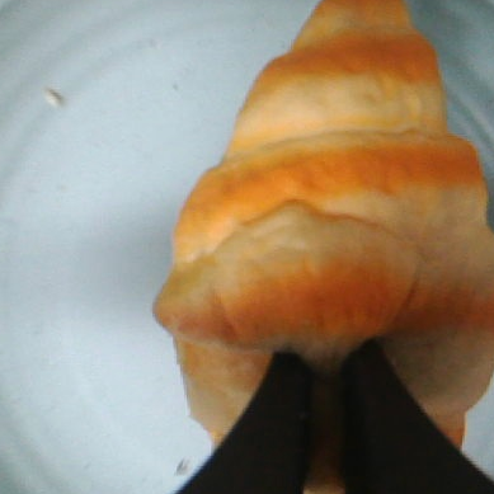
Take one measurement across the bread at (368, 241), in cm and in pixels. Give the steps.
True span: about 7.6 cm
Endpoints: (191, 412), (470, 144)
Span in pixels = sqrt((470 - 191)^2 + (412 - 144)^2) = 387 px
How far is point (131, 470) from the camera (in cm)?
17.7
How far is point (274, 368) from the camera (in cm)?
10.2
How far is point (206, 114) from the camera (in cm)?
17.3
